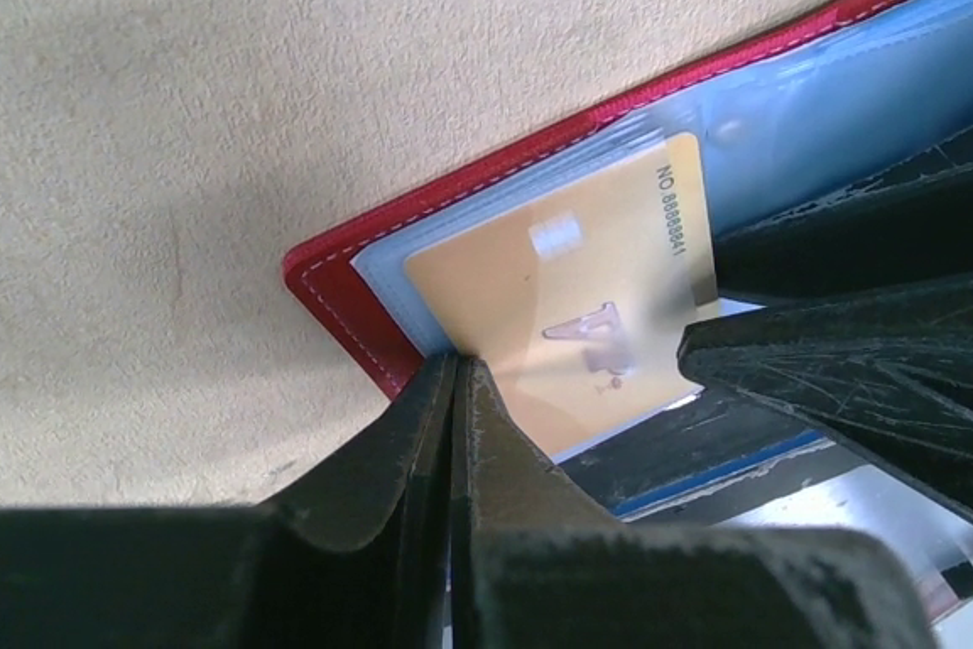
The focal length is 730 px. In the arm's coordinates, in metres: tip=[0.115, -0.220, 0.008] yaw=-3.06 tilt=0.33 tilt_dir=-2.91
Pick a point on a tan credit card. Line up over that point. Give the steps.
Tan credit card: pixel (566, 289)
Going straight down, the gripper lands at: (447, 343)
Offset right in the picture: about 0.022 m
Offset up in the picture: about 0.016 m
Picture right, in the arm's axes = (cos(yaw), sin(yaw)) = (cos(-3.06), sin(-3.06)) = (-0.997, -0.082)
Picture up, in the arm's axes = (-sin(yaw), cos(yaw)) = (0.082, -0.997)
Move = offset right * picture right + offset up * picture up = 0.022 * (-0.997, -0.082) + 0.016 * (0.082, -0.997) = (-0.021, -0.018) m
Target = tip + move = (0.115, -0.220) + (-0.021, -0.018) = (0.094, -0.238) m
Distance to move = sqrt((-0.021)^2 + (-0.018)^2) = 0.028 m
Lined up already (within 0.02 m)? 0.028 >= 0.02, so no
